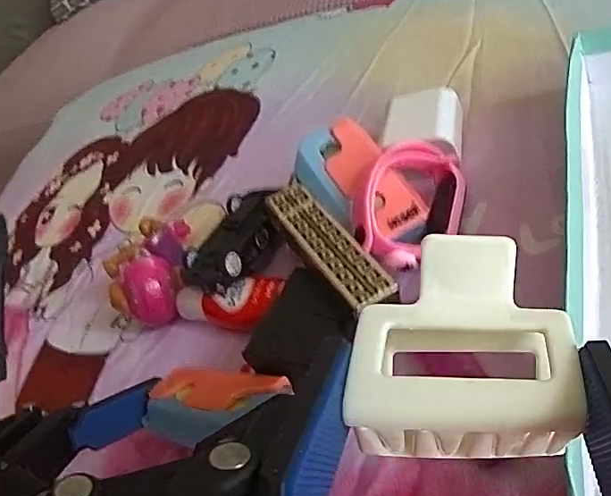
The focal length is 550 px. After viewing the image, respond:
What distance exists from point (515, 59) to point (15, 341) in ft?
1.334

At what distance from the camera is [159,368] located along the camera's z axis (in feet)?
0.952

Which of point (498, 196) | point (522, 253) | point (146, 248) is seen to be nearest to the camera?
point (522, 253)

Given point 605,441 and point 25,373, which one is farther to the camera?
point 25,373

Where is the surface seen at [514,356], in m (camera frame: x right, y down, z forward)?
(0.048, 0.026, 0.121)

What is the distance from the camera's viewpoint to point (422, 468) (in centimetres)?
19.0

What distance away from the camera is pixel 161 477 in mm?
87

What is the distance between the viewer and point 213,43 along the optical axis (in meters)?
0.557

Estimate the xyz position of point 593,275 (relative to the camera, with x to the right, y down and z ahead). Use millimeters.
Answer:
(112, 12, 194)

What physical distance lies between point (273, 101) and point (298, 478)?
0.348m

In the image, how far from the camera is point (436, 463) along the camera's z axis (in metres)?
0.188

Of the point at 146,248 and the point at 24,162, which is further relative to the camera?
the point at 24,162

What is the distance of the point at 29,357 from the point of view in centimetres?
35.8

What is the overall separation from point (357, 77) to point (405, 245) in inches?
7.04

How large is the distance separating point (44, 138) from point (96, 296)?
359 mm

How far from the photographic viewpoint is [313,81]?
1.280 ft

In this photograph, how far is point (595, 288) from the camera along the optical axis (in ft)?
0.628

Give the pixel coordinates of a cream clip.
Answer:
(464, 365)
